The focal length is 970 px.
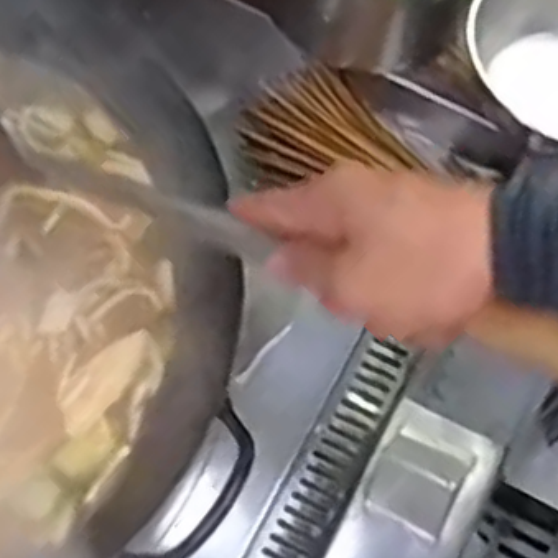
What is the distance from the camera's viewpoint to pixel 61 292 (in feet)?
2.099

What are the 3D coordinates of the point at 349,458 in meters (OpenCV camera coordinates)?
(0.053, 0.135, 0.737)

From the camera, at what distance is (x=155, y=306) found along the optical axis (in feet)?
2.086

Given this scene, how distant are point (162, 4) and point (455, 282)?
0.551 meters

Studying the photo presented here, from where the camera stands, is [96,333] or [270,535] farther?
[270,535]

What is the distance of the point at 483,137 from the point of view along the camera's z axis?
2.618 feet

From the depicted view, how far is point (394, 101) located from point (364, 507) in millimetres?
348

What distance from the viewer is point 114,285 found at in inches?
25.30

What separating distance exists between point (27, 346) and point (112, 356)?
0.058m

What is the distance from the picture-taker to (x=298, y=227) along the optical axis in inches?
18.42

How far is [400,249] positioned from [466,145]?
424 millimetres

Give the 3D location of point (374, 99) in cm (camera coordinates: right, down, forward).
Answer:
(8.2, -15.5, 82.5)

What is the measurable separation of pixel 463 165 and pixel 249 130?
0.187m

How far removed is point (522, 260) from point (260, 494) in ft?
1.238

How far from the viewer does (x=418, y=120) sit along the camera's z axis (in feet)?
2.695

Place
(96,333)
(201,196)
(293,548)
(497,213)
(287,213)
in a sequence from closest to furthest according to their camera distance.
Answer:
(497,213), (287,213), (201,196), (96,333), (293,548)

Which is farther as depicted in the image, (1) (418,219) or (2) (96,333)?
(2) (96,333)

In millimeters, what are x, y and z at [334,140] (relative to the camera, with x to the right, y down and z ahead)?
(45, -112, 773)

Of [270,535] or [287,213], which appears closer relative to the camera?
[287,213]

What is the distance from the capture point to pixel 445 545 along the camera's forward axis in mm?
641

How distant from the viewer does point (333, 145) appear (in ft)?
2.537

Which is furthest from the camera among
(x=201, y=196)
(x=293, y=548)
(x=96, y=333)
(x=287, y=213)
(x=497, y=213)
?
(x=293, y=548)

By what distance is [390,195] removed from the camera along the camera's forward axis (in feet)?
1.398
